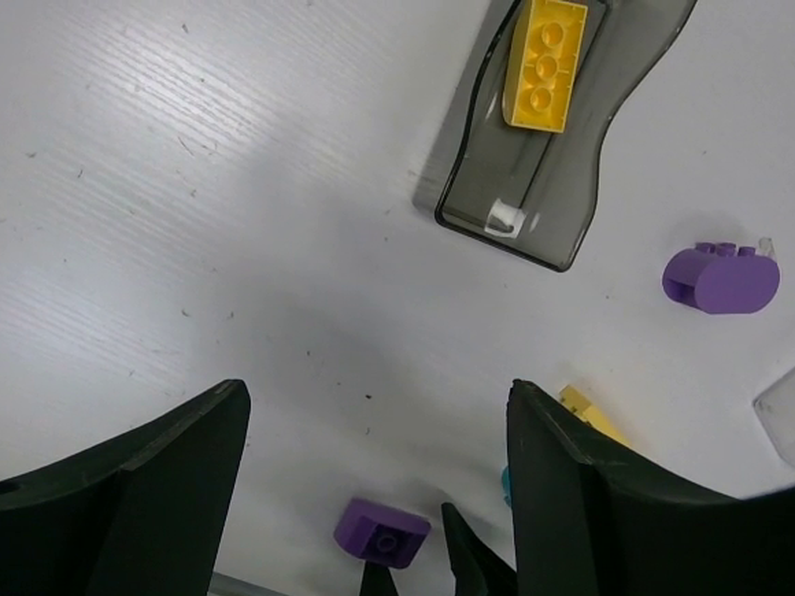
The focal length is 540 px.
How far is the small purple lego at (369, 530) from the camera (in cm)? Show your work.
True size: about 5.9 cm
Edge pixels: (339, 520), (419, 547)
Size in pixels = sqrt((419 - 339)^2 + (547 - 520)^2) = 84 px
Depth = focal length * true size / size in pixels = 540 * 5.9 / 84 = 37.9 cm
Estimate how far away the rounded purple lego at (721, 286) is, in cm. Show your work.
True size: about 4.6 cm
Edge pixels: (721, 243), (721, 314)
Size in pixels = 314 - 243 = 71 px
Depth = focal length * true size / size in pixels = 540 * 4.6 / 71 = 35.0 cm
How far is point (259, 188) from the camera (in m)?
0.30
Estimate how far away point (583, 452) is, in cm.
9.3
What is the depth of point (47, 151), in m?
0.27
